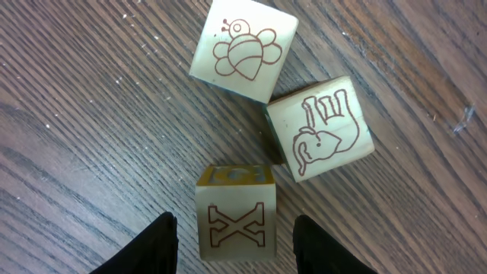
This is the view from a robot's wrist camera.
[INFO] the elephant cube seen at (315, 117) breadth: 3.0 cm
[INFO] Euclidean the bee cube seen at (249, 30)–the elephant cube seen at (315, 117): 3.7 cm
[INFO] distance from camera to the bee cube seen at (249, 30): 8.2 cm
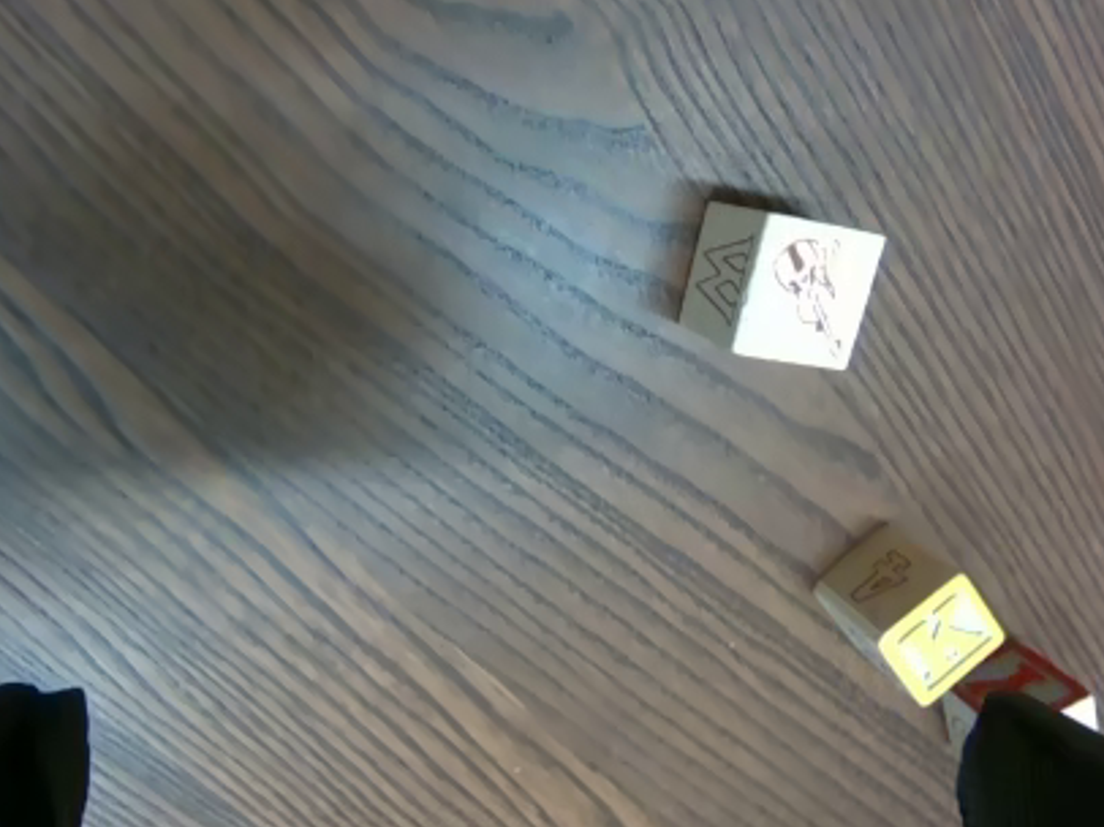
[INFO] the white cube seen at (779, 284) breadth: 3.8 cm
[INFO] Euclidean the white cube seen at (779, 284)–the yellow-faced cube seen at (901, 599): 9.7 cm
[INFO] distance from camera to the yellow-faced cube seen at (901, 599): 22.8 cm
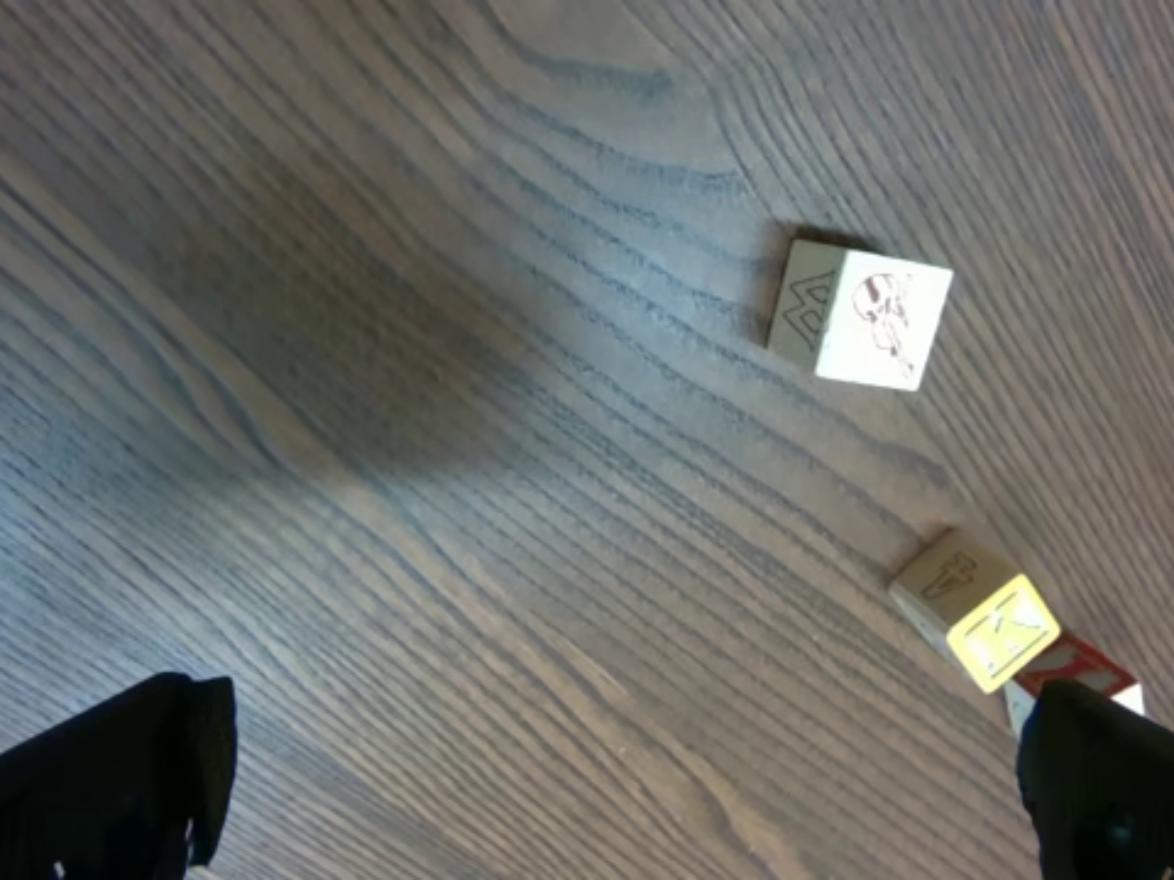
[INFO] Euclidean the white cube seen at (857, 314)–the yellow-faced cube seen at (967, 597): 9.7 cm
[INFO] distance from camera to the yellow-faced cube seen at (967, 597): 22.8 cm
